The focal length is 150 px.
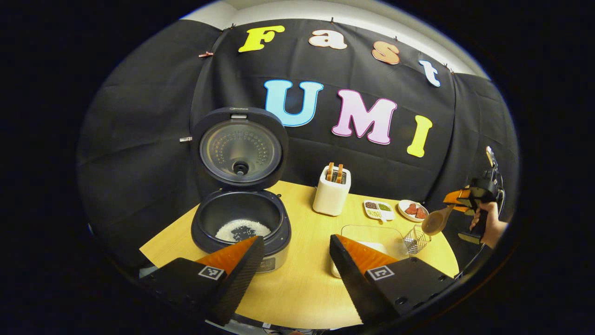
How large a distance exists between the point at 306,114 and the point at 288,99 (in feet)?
0.44

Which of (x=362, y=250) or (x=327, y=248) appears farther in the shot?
(x=327, y=248)

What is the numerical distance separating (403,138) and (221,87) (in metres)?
1.15

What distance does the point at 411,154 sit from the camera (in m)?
0.70

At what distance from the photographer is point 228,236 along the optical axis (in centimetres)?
35.0

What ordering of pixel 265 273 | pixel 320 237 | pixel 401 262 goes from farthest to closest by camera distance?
pixel 320 237 → pixel 265 273 → pixel 401 262

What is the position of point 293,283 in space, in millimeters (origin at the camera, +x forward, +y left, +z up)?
(266, 10, -314)

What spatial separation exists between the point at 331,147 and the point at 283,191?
0.36 meters

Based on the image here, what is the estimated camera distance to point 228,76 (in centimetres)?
66.4

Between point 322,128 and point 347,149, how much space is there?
0.19m

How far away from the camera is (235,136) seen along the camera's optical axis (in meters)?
0.30

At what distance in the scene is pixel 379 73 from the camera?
0.57m

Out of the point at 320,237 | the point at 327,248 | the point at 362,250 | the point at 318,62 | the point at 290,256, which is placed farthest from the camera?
the point at 318,62

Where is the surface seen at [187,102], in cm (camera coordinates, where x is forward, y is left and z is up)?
(63.0, 67.9, 48.1)

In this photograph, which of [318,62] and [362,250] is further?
[318,62]

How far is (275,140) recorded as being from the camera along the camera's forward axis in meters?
0.32

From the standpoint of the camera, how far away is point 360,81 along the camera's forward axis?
2.009ft

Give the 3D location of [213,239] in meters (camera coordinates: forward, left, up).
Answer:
(0.225, 0.161, -0.150)

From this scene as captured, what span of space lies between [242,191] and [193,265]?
0.34 metres

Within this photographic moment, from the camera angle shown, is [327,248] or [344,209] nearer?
[327,248]

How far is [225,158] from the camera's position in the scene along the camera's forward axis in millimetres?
347

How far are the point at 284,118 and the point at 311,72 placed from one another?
1.115ft

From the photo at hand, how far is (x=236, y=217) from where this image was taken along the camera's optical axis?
40.4 centimetres
